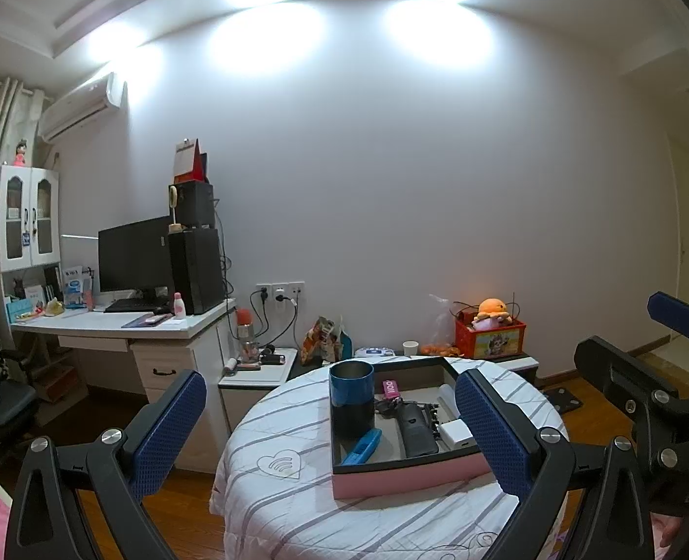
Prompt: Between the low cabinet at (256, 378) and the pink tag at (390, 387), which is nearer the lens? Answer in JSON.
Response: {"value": "pink tag"}

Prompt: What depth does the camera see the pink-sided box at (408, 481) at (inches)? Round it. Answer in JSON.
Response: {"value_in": 12}

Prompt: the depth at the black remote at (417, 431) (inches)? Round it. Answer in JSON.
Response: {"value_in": 15}

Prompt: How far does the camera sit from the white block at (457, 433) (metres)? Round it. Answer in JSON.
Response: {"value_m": 0.37}

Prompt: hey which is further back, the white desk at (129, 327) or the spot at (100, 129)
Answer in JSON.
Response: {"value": "spot at (100, 129)"}

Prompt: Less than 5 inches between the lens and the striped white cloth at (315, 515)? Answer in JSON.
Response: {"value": false}

